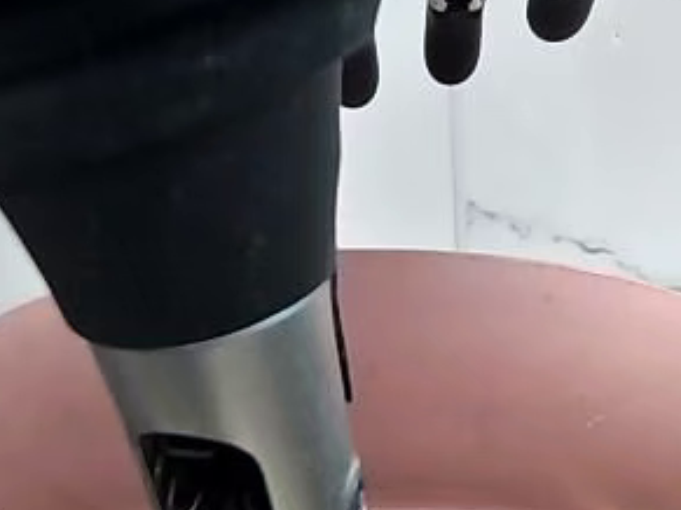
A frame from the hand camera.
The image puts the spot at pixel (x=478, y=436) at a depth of 0.104 m.
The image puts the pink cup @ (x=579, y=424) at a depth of 0.103 m.
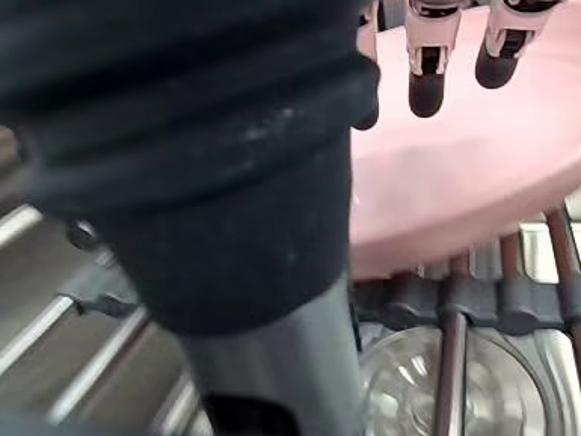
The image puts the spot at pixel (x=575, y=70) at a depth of 0.180 m.
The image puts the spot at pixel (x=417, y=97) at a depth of 0.169 m.
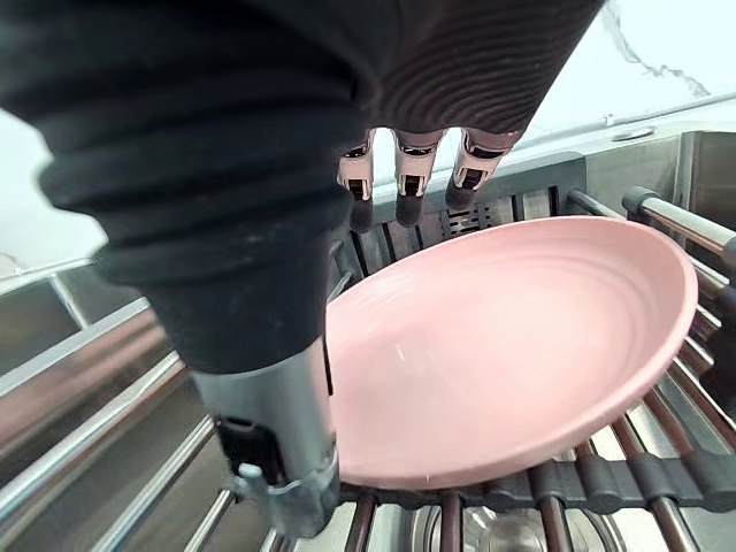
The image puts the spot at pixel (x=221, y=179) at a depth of 0.045 m.
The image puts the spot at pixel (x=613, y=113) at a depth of 0.399 m.
